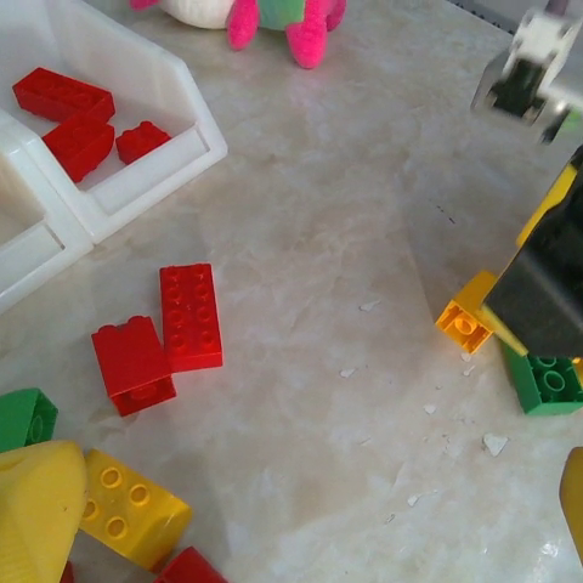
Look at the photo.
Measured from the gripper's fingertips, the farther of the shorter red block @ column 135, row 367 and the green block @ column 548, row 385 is the green block.
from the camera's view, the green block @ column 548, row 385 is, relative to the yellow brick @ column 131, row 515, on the right.
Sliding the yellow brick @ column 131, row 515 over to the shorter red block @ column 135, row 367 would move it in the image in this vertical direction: up.
